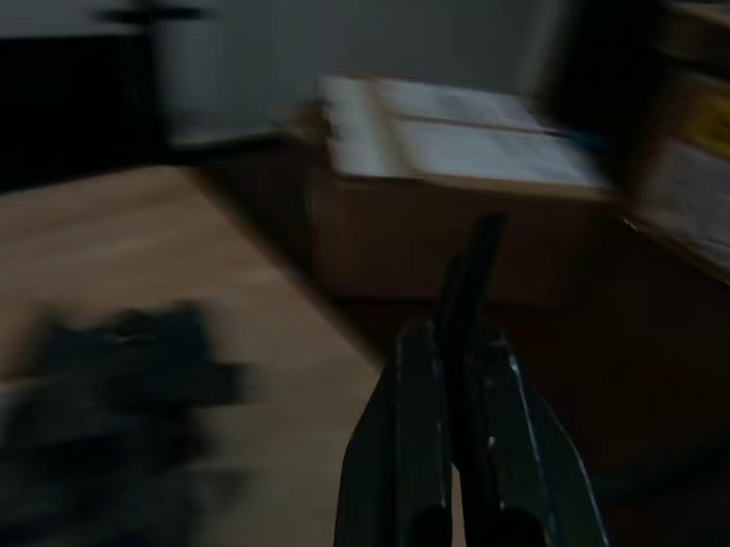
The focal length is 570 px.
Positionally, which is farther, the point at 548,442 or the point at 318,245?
the point at 318,245

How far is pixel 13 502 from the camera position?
216 mm

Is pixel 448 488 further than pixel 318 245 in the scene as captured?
No

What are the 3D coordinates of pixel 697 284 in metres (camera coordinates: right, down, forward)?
(0.349, 0.011, 0.581)

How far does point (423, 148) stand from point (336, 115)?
8.6 cm

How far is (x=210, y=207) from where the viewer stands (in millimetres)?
536

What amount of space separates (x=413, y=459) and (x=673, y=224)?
0.645m

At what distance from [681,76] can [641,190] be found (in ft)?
0.421

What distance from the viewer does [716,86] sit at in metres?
0.546

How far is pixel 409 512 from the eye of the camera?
6.5 cm

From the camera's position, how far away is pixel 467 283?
0.313 ft

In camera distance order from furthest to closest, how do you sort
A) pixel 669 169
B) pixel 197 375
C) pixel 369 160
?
pixel 669 169
pixel 369 160
pixel 197 375

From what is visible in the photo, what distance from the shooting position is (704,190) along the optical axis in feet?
1.904

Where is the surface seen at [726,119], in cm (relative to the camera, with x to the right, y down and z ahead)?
(36.2, -15.4, 54.6)

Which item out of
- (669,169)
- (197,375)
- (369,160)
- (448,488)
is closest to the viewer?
(448,488)

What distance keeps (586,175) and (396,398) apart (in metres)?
0.441

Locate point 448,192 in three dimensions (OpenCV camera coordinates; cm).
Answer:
(6.4, -6.2, 42.3)

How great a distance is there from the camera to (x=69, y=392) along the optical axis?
228mm

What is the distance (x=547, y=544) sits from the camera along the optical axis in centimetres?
6.1

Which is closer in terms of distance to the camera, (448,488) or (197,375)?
(448,488)

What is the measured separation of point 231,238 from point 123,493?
29.9 cm

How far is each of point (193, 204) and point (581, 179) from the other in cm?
34.7

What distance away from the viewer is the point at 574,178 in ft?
1.507
